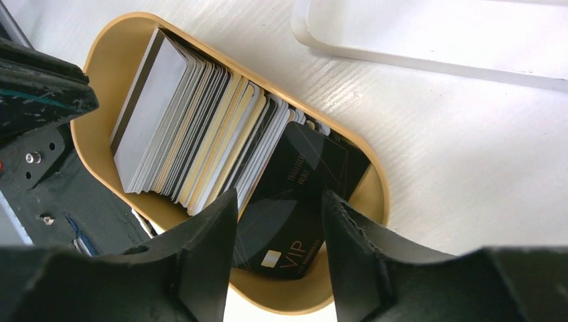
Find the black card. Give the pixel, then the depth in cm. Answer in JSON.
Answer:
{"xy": [295, 182], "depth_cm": 14.9}

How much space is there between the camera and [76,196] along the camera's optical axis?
24.0 centimetres

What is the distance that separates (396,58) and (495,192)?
86 millimetres

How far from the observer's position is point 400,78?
0.514 feet

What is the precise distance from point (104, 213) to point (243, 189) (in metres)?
0.148

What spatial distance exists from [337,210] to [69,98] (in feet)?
0.382

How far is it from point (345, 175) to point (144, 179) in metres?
0.115

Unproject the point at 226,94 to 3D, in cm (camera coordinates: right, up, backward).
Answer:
(-3.0, 3.6, -15.3)

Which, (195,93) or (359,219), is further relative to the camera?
(195,93)

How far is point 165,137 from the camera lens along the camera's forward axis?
6.34 inches

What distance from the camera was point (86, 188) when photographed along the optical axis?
23.6 cm

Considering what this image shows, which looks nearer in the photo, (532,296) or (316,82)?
(532,296)

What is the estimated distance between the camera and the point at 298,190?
0.150 meters

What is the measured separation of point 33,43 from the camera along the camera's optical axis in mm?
240

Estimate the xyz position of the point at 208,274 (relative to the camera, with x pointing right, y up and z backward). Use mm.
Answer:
(-22, -34, -88)

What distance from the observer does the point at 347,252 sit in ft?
0.296

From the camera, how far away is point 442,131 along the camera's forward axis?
15.3 cm

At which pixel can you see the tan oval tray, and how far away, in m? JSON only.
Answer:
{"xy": [108, 60], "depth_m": 0.174}

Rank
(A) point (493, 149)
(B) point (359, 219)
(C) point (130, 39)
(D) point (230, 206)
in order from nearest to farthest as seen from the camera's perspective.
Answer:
(B) point (359, 219) → (D) point (230, 206) → (A) point (493, 149) → (C) point (130, 39)
